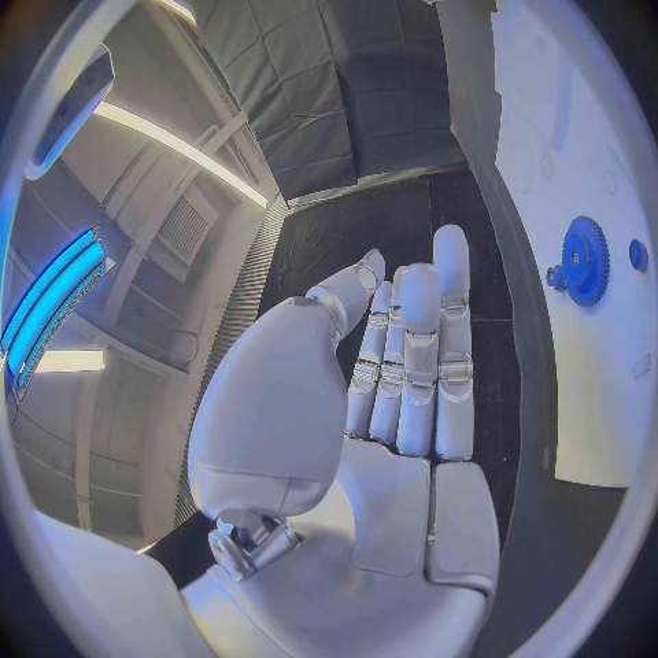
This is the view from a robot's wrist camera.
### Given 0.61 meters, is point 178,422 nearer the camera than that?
no

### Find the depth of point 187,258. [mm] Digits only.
1567

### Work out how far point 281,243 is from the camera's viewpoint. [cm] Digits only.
134.1

